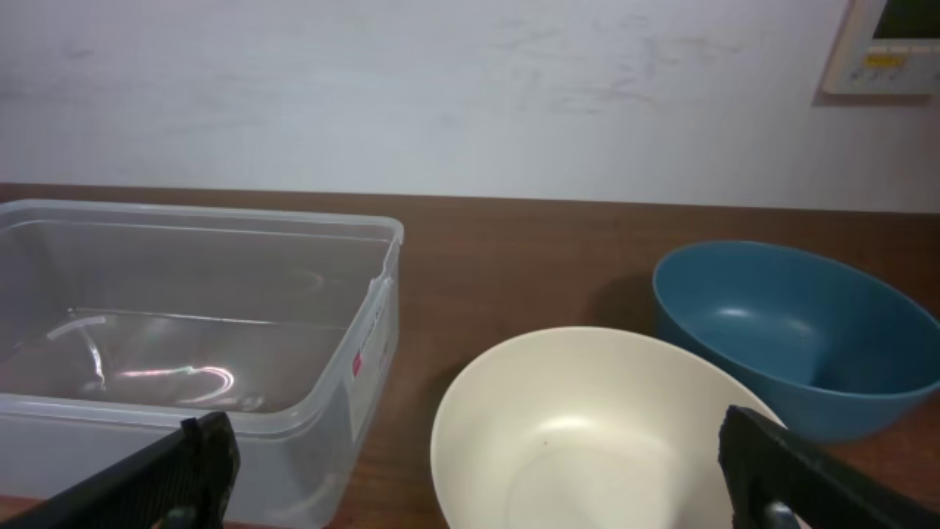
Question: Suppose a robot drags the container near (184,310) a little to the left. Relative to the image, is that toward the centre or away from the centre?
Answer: away from the centre

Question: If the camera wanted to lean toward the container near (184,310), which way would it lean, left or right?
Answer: left

